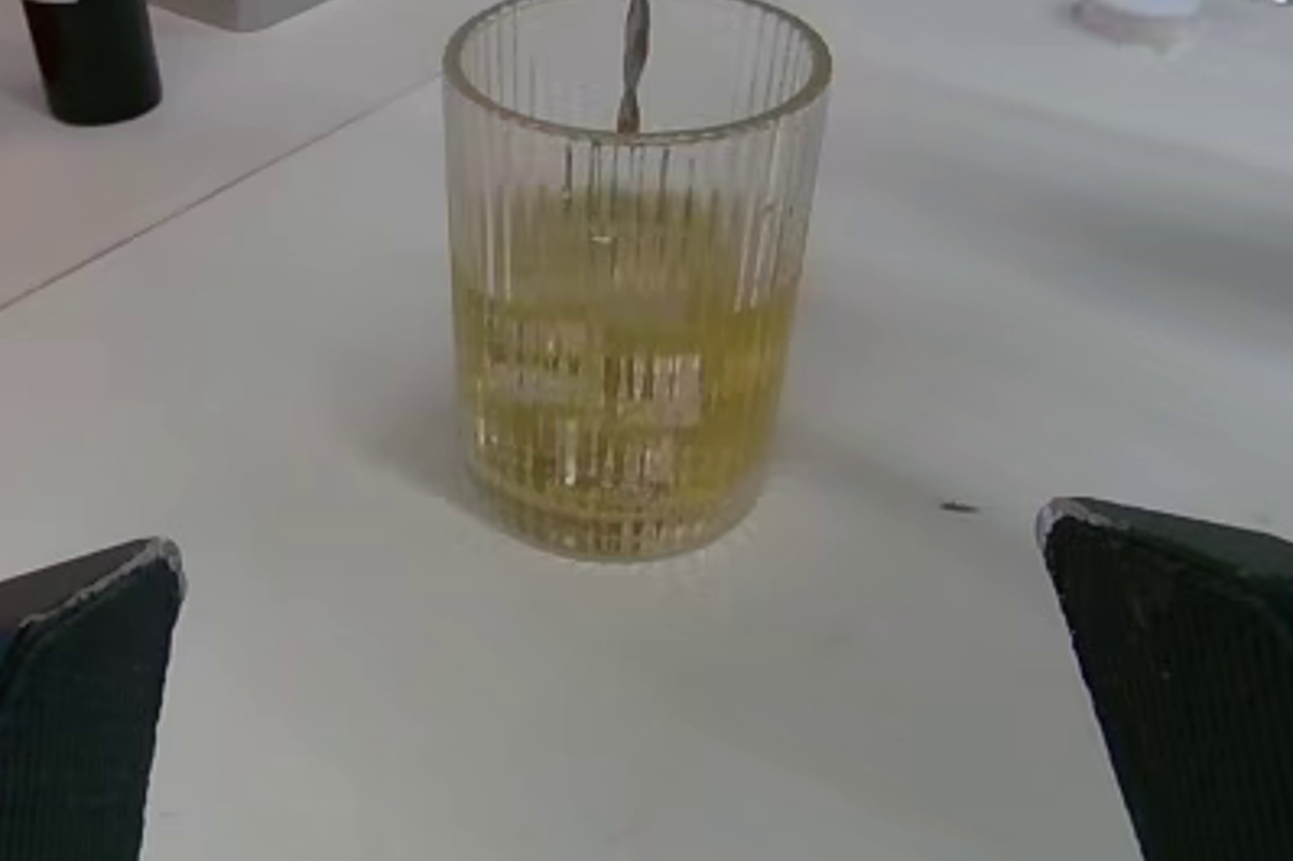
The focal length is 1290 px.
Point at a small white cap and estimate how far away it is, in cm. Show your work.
Location: (1135, 8)
Edge pixels: (1080, 0), (1196, 19)
Size in the image = sqrt((1196 - 1080)^2 + (19 - 0)^2) = 118 px
Physical size: about 3.8 cm
Distance from the camera = focal length * physical size / size in the image = 1290 * 3.8 / 118 = 41.5 cm
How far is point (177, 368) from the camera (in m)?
0.315
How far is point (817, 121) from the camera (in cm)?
21.8
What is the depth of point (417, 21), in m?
0.474
